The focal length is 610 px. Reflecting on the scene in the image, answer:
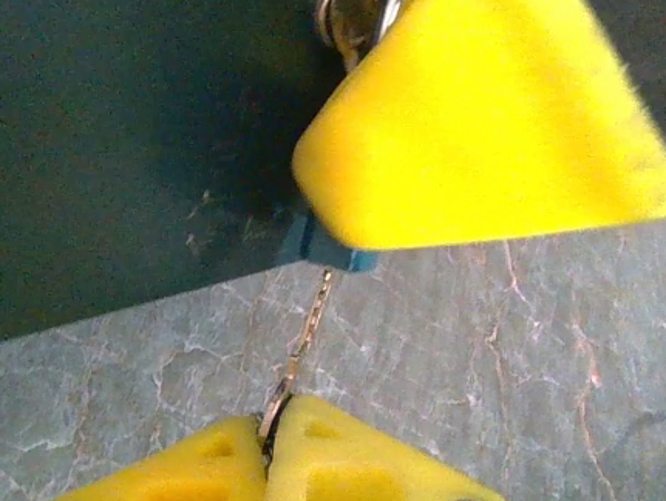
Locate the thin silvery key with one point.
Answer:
[302, 348]

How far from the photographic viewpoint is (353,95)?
0.077 meters

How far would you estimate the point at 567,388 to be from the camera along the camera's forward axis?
0.317 meters

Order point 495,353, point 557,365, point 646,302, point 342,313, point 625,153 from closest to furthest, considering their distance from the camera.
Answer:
point 625,153, point 342,313, point 495,353, point 557,365, point 646,302

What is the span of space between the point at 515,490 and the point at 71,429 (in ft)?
0.599

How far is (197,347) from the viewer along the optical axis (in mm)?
191

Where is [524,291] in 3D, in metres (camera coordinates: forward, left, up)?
(0.330, -0.098, -0.021)

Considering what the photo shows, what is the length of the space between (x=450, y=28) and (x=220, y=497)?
0.193 ft

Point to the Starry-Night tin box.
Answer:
(6,70)

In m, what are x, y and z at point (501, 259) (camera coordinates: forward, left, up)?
(0.329, -0.087, -0.004)

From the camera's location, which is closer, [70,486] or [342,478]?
[342,478]

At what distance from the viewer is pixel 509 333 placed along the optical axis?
0.999 feet

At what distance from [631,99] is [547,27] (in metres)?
0.011

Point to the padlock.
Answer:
[333, 249]

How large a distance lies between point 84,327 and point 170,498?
110 millimetres

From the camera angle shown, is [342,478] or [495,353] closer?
[342,478]

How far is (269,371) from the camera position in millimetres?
205

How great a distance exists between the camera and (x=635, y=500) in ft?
1.032

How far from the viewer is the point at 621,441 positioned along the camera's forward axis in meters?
0.328

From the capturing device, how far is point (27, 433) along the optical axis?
0.149 meters
